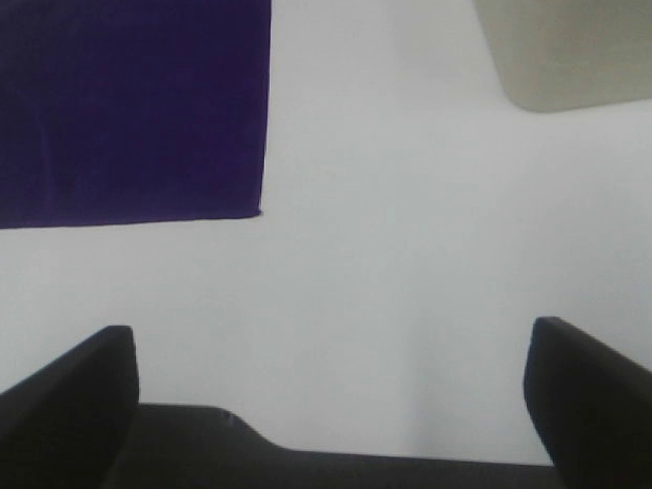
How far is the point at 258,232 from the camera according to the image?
38.3 cm

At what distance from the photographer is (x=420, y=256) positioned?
0.363 m

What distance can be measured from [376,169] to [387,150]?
0.060 ft

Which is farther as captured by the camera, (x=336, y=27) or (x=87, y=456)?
(x=336, y=27)

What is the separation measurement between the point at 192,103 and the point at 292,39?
0.102m

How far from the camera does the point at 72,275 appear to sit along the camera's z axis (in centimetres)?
38.6

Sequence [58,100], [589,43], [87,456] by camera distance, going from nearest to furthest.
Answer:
[87,456], [589,43], [58,100]

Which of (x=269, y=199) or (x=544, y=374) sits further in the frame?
(x=269, y=199)

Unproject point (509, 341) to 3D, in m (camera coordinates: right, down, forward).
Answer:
(0.115, 0.061, 0.336)

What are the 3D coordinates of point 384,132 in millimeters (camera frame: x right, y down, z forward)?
(46, -87, 403)

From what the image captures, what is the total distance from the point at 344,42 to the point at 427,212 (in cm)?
17.0

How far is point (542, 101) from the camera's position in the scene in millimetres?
382

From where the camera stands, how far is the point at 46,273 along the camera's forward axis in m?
0.389

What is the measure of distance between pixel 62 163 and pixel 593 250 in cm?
39.6

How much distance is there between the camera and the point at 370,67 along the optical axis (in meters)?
0.428

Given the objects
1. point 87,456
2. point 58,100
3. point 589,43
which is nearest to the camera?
point 87,456

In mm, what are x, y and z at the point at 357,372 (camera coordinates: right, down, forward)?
(20, 81, 339)

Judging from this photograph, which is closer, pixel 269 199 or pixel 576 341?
pixel 576 341

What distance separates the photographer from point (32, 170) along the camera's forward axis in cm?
41.9

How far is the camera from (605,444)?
9.3 cm

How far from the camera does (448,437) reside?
320 mm

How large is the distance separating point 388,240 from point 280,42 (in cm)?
20.3

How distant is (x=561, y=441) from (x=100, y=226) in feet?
1.200
